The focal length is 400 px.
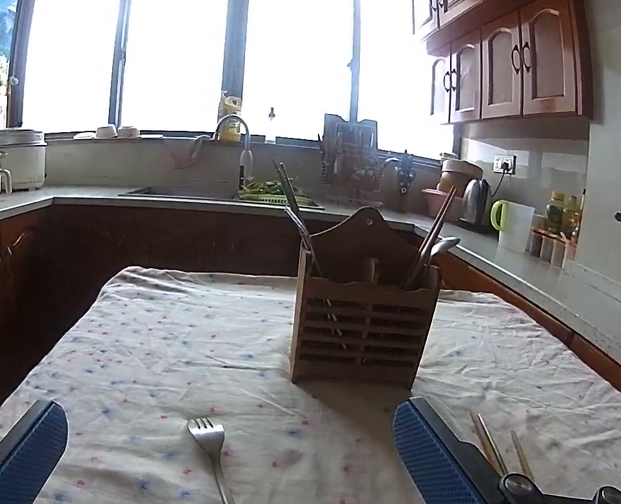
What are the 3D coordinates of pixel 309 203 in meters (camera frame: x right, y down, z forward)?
(-0.003, -0.201, 1.665)

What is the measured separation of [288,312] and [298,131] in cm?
171.2

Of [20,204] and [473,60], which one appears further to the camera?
[473,60]

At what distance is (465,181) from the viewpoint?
69.80 inches

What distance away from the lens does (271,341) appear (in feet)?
1.63

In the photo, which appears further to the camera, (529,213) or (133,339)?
(529,213)

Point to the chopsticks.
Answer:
(495, 458)

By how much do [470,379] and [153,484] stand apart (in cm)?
39.7

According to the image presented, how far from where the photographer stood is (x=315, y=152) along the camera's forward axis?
1971 millimetres

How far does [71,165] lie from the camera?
1.86m

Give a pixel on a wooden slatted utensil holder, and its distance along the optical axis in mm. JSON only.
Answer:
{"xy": [365, 312], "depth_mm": 406}

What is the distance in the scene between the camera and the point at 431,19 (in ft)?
5.42

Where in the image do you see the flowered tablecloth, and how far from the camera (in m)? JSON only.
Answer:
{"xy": [143, 354], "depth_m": 0.415}

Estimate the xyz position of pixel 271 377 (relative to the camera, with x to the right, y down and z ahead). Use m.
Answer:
(-0.040, 0.134, 0.412)

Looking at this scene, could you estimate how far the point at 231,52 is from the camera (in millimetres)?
2012

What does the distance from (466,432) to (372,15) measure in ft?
7.68

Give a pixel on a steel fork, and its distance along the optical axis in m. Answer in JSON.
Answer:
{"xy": [231, 503], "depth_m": 0.234}

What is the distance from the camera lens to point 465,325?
0.66 metres

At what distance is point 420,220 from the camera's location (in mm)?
1703

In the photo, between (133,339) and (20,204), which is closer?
(133,339)

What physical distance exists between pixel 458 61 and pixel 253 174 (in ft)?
3.88
